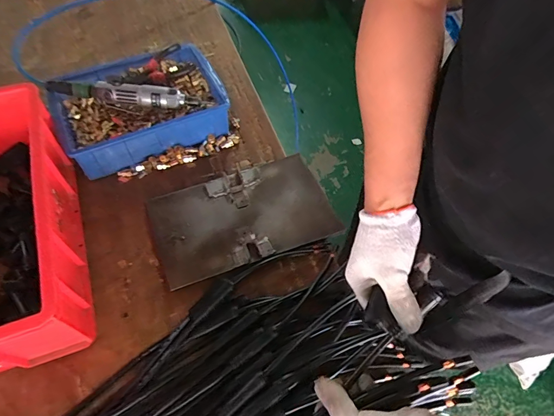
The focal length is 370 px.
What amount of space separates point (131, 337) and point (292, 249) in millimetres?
272

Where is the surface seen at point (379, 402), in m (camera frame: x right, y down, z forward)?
(0.112, 0.212, 0.405)

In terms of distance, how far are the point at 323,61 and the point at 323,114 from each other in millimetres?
360

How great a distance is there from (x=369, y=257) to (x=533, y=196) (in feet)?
0.569

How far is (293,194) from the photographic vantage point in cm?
65.3

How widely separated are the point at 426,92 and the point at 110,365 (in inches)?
20.88

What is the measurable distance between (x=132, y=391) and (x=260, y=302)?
0.200 metres

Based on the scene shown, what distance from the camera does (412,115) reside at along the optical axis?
40.0cm

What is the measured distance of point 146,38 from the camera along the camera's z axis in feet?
2.931

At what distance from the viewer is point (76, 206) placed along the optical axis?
0.635m

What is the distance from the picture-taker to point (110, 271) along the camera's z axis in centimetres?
58.5

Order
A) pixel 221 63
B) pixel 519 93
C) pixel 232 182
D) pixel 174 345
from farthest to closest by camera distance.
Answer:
pixel 221 63
pixel 232 182
pixel 174 345
pixel 519 93

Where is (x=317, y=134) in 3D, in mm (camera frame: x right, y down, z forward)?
(190, -347, 1749)

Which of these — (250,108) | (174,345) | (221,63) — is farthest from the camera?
(221,63)

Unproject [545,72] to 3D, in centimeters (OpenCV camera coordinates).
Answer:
(17.5, -8.8, 24.1)

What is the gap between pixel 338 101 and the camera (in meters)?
1.815

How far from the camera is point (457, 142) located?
345 mm

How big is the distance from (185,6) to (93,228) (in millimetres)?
636

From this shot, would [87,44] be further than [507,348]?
Yes

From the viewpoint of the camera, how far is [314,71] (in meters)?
1.904

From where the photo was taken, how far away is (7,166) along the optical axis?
0.634 meters

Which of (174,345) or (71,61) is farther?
(71,61)

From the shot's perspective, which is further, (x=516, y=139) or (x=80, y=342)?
(x=80, y=342)
